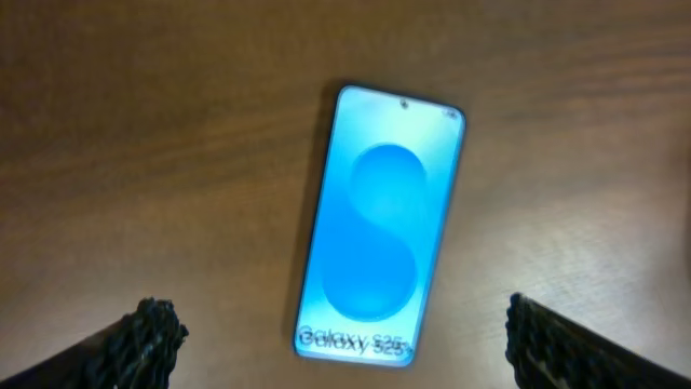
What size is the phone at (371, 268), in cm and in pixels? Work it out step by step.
Actual span ≈ 15.7 cm
Opposite edges: (354, 361), (404, 97)
Span in pixels = √((404 - 354)² + (361 - 97)²) = 269 px
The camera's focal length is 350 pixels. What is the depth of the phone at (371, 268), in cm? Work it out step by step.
Depth = focal length × actual span / span in pixels = 350 × 15.7 / 269 = 20.4 cm
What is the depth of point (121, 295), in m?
0.199
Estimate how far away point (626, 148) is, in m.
0.228
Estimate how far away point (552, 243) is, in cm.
23.0
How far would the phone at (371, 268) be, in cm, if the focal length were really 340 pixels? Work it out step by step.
Depth = focal length × actual span / span in pixels = 340 × 15.7 / 269 = 19.8 cm
